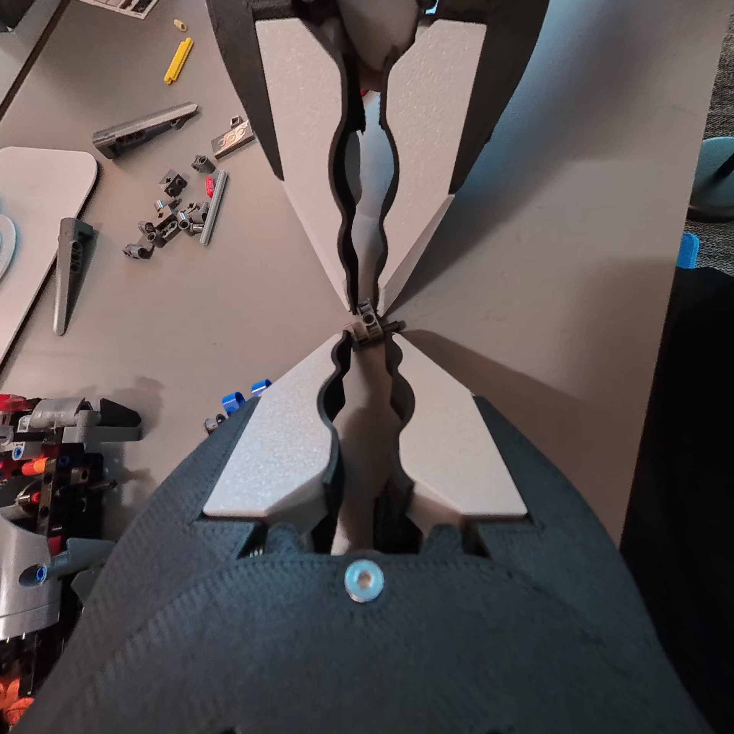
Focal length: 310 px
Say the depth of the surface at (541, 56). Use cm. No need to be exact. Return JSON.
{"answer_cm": 17}
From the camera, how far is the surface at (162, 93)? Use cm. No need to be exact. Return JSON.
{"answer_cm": 26}
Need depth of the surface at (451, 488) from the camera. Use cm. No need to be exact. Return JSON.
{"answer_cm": 7}
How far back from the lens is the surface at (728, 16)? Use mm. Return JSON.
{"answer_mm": 148}
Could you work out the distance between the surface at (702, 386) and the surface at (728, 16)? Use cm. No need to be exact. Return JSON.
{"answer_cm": 18}
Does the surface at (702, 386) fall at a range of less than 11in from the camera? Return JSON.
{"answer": true}
